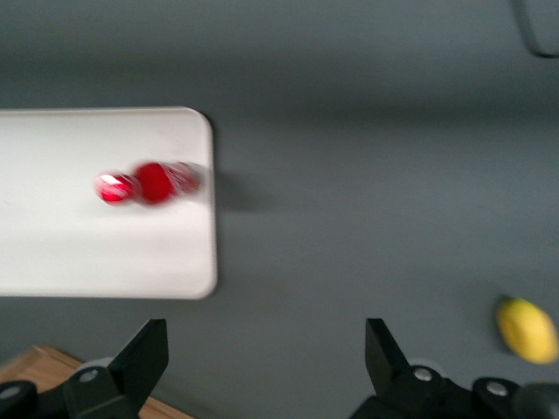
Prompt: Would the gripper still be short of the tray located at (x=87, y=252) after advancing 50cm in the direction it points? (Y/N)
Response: N.

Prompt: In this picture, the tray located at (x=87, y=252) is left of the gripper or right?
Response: For the tray located at (x=87, y=252), it's left.

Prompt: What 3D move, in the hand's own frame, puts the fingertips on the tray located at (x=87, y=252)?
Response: The gripper should go 27.8cm to the left, 5.2cm down and 32.8cm forward.

